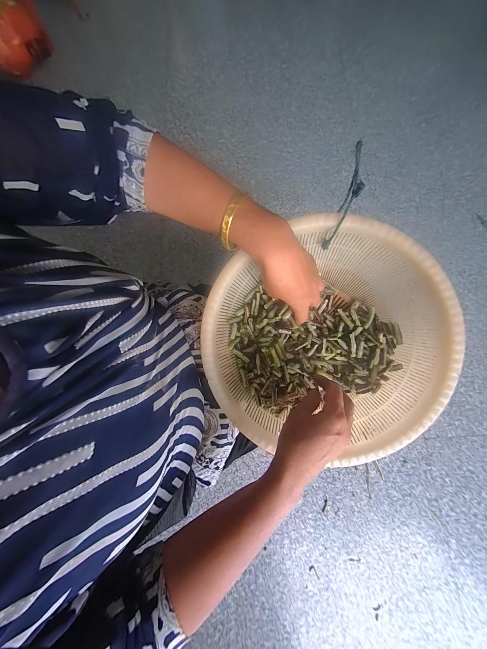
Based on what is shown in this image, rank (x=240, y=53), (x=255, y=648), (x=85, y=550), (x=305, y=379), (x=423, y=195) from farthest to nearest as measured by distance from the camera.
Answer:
(x=240, y=53) → (x=423, y=195) → (x=255, y=648) → (x=305, y=379) → (x=85, y=550)

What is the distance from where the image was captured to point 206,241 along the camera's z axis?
2.674ft

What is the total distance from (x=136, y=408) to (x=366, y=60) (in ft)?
5.694

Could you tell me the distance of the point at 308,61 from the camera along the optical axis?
1.047 metres

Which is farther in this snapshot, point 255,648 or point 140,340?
point 255,648

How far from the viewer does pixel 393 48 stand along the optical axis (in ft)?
3.574

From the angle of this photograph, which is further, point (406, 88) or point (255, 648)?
point (406, 88)

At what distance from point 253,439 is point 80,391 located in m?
0.223

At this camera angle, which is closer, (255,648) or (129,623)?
(129,623)

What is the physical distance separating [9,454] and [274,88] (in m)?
1.446

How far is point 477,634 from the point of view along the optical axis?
1.891 feet

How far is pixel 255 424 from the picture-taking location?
31.5 cm

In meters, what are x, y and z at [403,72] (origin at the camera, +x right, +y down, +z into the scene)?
(0.731, -1.150, 1.037)

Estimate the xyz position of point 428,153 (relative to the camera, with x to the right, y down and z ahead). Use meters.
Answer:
(0.760, -0.703, 0.935)

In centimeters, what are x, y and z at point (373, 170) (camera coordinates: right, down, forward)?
(51.8, -61.7, 90.8)

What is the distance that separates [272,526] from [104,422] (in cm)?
18.6

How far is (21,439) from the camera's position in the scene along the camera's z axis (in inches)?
4.67

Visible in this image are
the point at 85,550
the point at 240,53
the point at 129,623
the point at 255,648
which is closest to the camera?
the point at 85,550

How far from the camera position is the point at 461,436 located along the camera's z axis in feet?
2.243

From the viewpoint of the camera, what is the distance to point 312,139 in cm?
94.4

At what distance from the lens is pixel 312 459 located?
0.749 ft

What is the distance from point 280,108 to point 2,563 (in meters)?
1.387

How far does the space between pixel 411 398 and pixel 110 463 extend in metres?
0.346
